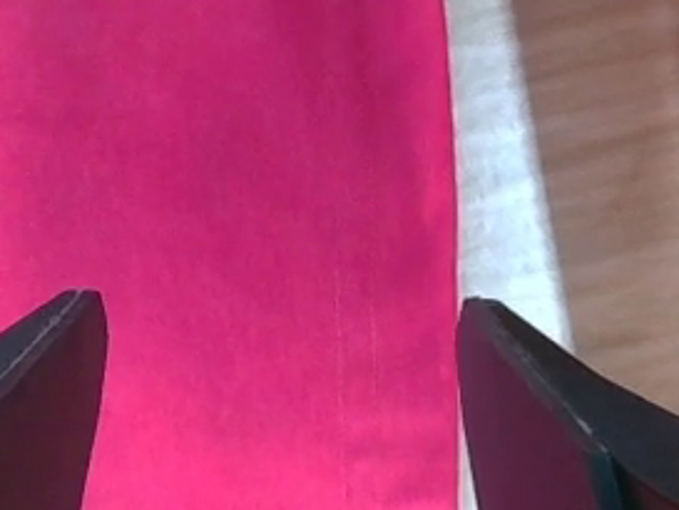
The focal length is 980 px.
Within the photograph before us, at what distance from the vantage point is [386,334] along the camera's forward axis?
186 millimetres

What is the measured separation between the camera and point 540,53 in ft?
0.565

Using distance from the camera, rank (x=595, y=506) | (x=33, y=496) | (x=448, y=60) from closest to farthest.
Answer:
1. (x=595, y=506)
2. (x=33, y=496)
3. (x=448, y=60)

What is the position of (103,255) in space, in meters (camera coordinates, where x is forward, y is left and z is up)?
(0.181, 0.044, 0.000)

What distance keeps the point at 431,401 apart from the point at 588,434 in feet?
0.324

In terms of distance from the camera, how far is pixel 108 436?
19.1 cm

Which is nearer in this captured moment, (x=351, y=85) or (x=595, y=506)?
(x=595, y=506)

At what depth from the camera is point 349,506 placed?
197 mm

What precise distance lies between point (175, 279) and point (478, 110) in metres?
0.064

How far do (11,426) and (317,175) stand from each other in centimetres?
8.8

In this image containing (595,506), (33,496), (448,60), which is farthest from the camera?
(448,60)

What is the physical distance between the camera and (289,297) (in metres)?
0.184

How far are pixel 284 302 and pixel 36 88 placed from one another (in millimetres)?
60

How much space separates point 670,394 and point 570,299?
2.8cm

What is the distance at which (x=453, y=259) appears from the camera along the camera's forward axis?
183mm

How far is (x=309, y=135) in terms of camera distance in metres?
0.175

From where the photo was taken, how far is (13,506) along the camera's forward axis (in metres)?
0.102

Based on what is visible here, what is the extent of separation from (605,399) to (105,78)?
0.108 m

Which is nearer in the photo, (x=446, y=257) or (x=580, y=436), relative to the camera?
(x=580, y=436)

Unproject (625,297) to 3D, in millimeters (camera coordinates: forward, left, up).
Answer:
(186, -54, -8)

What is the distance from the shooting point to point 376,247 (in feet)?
0.594

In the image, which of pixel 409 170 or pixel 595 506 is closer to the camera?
pixel 595 506

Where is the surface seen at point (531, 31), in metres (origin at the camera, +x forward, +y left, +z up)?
(0.171, -0.034, 0.039)
